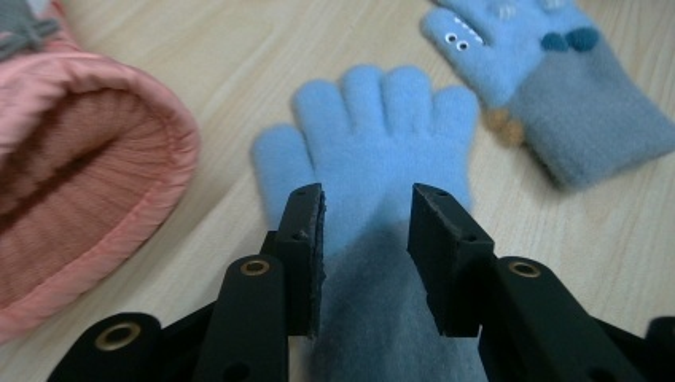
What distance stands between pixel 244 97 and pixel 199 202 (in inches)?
1.96

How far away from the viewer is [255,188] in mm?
132

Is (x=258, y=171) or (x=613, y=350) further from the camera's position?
(x=258, y=171)

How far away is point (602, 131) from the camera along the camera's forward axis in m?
0.13

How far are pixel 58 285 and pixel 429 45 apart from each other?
17.3cm

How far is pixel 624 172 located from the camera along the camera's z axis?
0.15 metres

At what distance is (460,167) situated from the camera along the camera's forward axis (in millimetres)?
138

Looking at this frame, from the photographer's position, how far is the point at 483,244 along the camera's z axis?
7.1 cm

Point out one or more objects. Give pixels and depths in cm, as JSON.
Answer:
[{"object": "plain blue glove", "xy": [382, 128], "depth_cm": 14.2}]

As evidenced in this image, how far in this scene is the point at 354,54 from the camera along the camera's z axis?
6.33 inches

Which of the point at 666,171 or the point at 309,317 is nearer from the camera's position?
the point at 309,317

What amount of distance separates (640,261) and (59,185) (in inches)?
7.92

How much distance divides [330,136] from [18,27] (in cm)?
10.6

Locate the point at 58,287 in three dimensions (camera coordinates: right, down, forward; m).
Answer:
(-0.082, 0.028, 0.100)

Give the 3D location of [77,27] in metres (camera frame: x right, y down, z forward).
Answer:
(-0.119, -0.075, 0.156)

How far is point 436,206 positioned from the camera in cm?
8.5

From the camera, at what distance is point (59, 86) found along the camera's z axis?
8.0cm

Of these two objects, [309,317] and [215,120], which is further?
[215,120]
